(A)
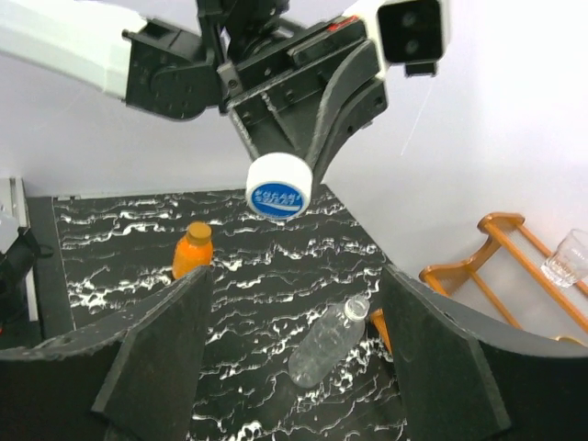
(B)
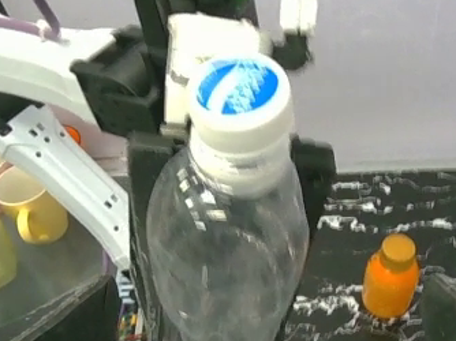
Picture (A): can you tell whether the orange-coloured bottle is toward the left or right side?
Left.
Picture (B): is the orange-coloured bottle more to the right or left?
Right.
